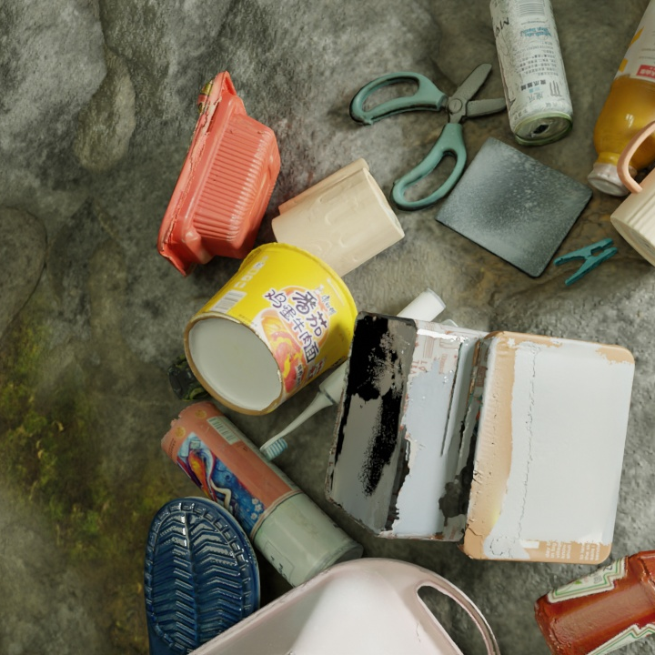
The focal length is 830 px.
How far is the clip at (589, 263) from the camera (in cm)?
75.2
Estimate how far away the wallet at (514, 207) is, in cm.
78.8
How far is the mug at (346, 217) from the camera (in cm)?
82.7
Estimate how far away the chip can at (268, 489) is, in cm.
78.9
